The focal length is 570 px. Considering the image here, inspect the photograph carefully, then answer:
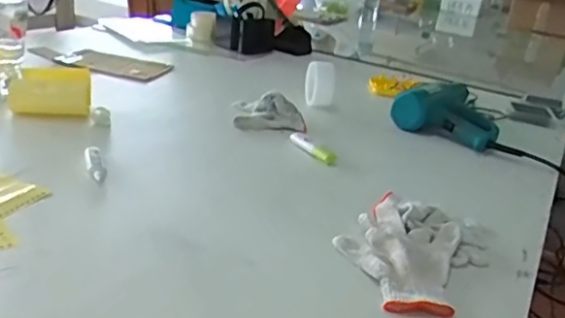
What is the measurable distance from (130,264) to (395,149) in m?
0.603

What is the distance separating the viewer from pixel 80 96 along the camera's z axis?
3.138 ft

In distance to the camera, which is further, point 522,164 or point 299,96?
point 299,96

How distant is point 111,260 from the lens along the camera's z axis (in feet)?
2.035

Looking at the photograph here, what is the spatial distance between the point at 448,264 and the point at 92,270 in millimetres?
389

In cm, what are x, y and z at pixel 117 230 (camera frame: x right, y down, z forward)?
(-19.4, 8.4, 67.7)

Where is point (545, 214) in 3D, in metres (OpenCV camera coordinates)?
(0.386, 0.082, 0.846)

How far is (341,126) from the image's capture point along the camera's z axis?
1.154 metres

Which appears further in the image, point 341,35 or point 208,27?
point 341,35

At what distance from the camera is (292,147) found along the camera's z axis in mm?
953

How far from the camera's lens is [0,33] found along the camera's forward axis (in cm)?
96.7

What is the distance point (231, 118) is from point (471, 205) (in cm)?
44.1

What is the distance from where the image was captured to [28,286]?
566 millimetres

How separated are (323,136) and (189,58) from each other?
507mm

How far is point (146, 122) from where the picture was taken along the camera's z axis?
103.2 cm

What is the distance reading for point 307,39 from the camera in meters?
1.653

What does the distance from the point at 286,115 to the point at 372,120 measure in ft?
0.573

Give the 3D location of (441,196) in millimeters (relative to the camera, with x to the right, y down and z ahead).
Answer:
(279, 66, 1011)

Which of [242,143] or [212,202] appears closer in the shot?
[212,202]

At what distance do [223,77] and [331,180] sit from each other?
0.626 metres

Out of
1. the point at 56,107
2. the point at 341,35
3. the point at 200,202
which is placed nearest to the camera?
the point at 200,202

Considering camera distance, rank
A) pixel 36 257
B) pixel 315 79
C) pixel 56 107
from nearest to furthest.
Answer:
pixel 36 257 → pixel 56 107 → pixel 315 79

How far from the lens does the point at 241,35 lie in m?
1.550
